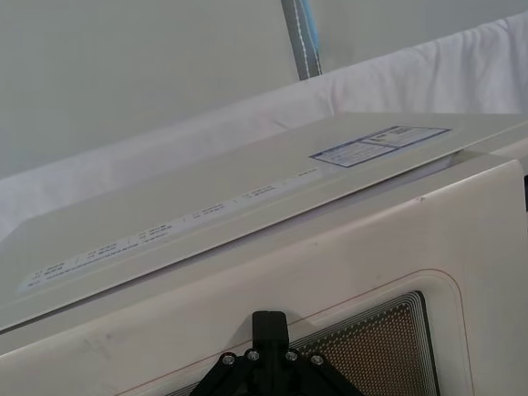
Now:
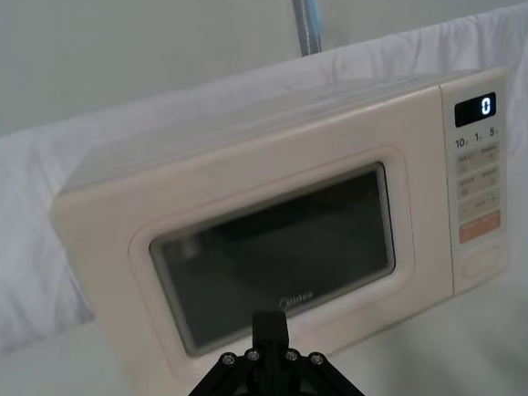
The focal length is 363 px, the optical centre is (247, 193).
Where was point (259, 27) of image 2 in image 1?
[247, 46]
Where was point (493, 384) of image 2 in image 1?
out of view
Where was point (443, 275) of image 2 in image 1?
out of view
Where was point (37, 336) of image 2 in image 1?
out of view
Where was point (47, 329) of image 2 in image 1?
out of view
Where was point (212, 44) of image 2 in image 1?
[192, 68]
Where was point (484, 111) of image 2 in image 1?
out of view
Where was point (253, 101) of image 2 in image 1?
[234, 142]
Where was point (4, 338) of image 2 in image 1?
out of view
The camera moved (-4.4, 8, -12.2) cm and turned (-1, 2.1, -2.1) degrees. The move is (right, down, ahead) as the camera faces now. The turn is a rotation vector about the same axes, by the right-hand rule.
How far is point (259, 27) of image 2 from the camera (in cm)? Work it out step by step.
Same point in image 1: (247, 46)
Lens distortion: small
Without the rotation = (247, 46) rotated by (1, -2.1, 2.1) degrees = (239, 38)
Shift in x = 239 - 259 = -20 px
Pixels from centre = 239 - 247 = -8 px
Depth = (focal length × move right - pixels from centre × move ahead) / shift = (363 × (-4.4) - (-8) × (-12.2)) / (-20) = (-1597.2 - 97.6) / (-20) = -1694.8 / (-20) = 84.7 cm
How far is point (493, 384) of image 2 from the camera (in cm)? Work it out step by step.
Same point in image 1: out of view, so can't triangulate
Estimated depth ≈ 31.9 cm
